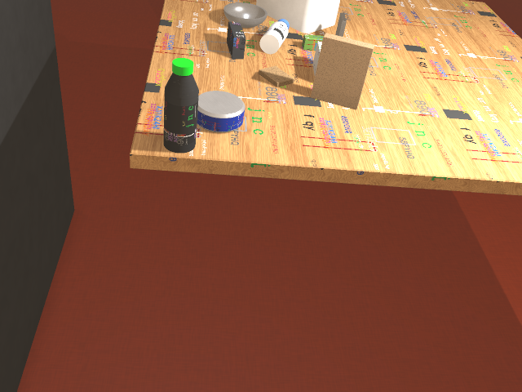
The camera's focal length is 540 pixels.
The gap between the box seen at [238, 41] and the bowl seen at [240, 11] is 6 cm.
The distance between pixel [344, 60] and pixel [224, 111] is 25 cm.
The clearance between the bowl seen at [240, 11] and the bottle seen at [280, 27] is 3 cm.
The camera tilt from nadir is 51°.
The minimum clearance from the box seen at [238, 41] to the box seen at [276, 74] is 6 cm.
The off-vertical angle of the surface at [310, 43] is 1°.
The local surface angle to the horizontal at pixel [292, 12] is 90°.
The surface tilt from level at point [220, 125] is 90°.
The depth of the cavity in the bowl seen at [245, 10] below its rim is 3 cm.
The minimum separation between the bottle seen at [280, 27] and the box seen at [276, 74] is 7 cm.
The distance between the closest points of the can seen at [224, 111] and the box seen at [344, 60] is 16 cm.
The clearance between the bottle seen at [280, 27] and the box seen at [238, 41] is 4 cm.
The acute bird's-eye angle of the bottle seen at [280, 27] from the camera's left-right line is 74°.
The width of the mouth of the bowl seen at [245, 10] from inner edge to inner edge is 9 cm.
